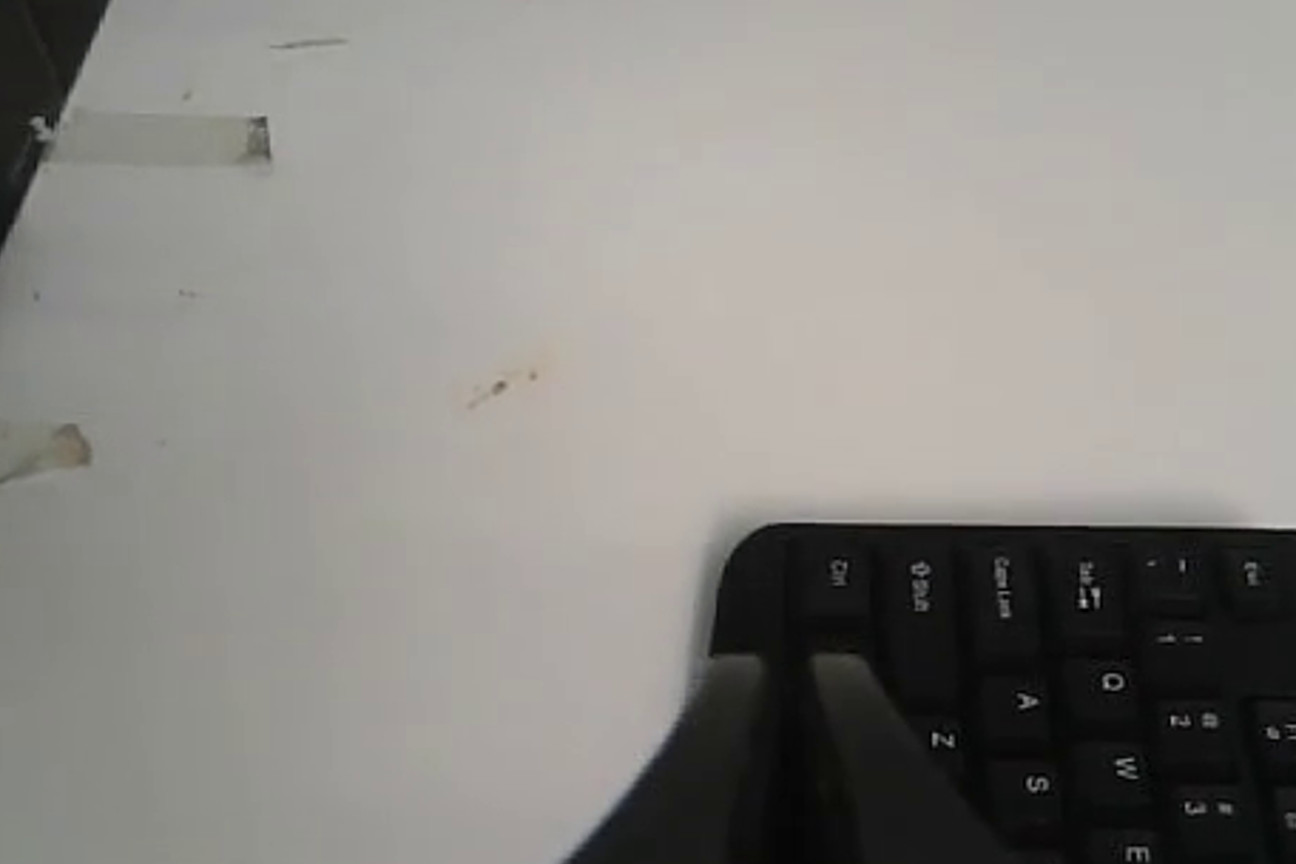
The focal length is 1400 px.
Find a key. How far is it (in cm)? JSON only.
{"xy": [919, 575], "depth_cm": 31.9}
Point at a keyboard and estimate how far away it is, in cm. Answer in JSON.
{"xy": [1132, 697], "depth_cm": 30.2}
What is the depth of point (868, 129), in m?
0.43
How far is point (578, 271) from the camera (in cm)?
39.0
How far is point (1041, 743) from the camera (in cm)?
29.7
